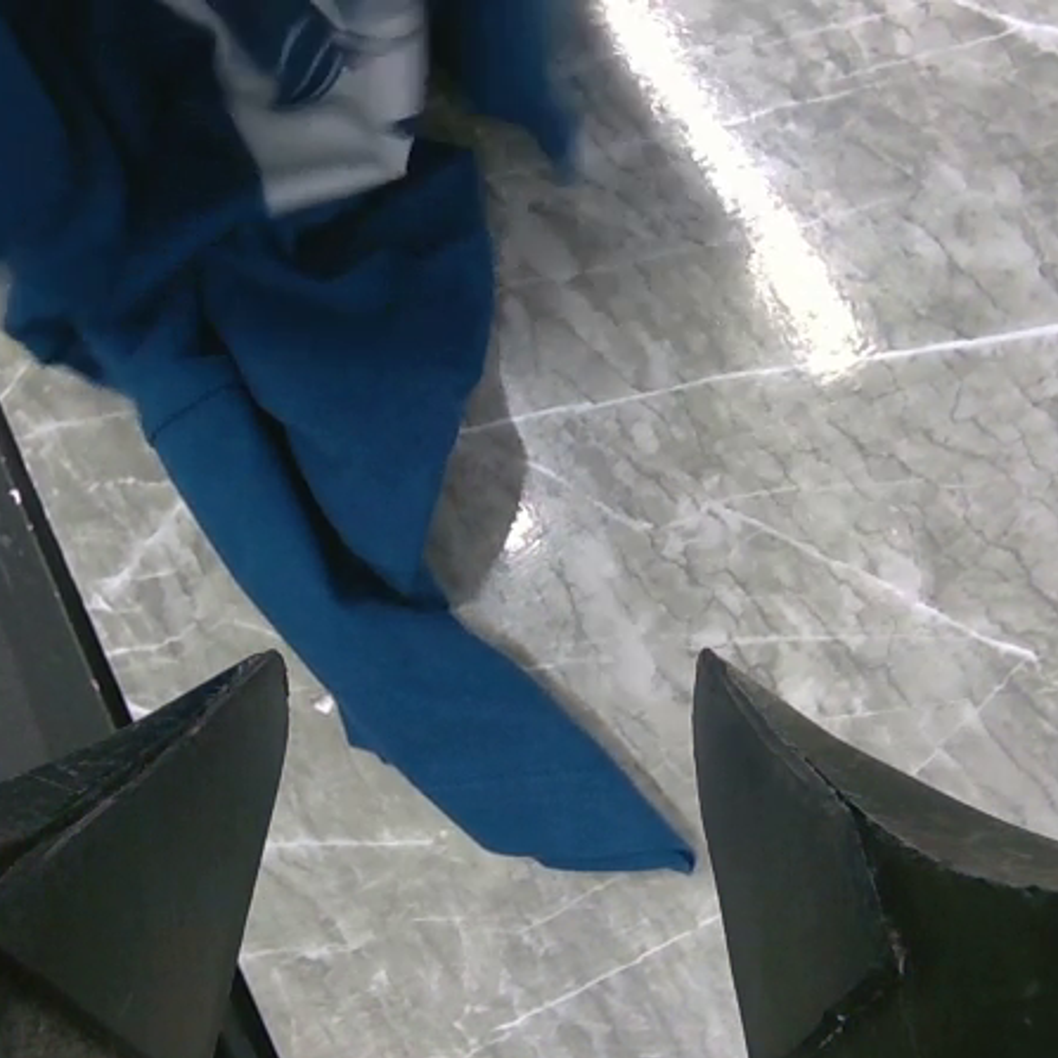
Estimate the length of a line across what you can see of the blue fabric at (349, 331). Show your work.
True size ≈ 12.1 cm
Opposite edges: (177, 485), (481, 214)
Size in the image = sqrt((481 - 177)^2 + (485 - 214)^2) = 407 px
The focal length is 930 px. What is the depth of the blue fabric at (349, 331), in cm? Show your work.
Distance = focal length * true size / size in the image = 930 * 12.1 / 407 = 27.6 cm
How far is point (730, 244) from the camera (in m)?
0.265
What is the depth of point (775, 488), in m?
0.260
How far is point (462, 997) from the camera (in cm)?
28.8
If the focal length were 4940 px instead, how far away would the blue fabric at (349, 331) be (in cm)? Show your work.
Distance = focal length * true size / size in the image = 4940 * 12.1 / 407 = 146.9 cm
